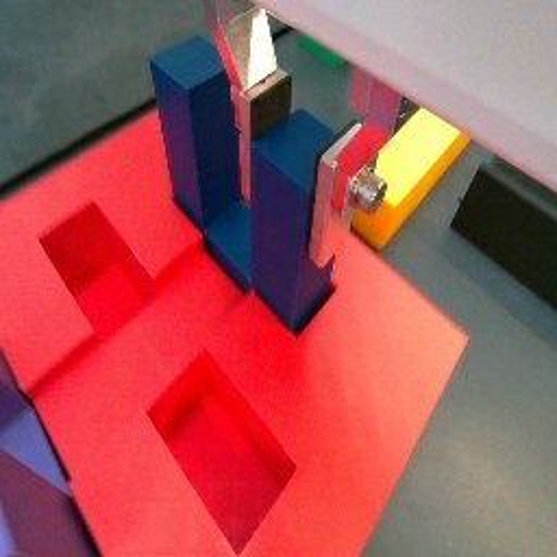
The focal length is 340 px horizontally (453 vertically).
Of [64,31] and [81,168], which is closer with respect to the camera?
[81,168]

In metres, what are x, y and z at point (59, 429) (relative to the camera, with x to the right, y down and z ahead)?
(-0.094, 0.050, 0.150)

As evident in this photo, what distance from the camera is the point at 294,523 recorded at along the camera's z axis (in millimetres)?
130

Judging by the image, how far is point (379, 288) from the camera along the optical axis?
0.606 ft

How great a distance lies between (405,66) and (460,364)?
0.663 ft

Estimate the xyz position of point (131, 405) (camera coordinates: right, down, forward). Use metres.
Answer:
(-0.065, 0.044, 0.158)

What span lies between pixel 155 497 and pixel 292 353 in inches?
2.91

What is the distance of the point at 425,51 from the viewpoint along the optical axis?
0.063 meters

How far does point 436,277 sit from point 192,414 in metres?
0.193

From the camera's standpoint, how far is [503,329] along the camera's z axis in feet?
0.793

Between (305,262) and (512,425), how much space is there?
164mm

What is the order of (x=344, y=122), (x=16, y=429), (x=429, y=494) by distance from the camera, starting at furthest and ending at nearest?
(x=344, y=122), (x=429, y=494), (x=16, y=429)

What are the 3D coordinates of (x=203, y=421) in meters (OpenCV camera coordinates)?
(-0.038, 0.059, 0.190)

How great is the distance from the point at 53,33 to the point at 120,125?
0.235 feet

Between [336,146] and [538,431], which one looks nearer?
[336,146]

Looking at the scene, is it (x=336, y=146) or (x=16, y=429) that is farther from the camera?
(x=16, y=429)

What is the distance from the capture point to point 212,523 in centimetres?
12.9

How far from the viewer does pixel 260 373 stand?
15.9cm

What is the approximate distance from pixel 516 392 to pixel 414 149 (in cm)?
15.1

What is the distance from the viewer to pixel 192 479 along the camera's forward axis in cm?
17.5

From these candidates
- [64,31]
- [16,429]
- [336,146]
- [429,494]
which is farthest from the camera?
[64,31]

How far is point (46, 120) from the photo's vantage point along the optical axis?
0.937ft

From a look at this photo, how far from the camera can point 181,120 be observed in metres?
0.171
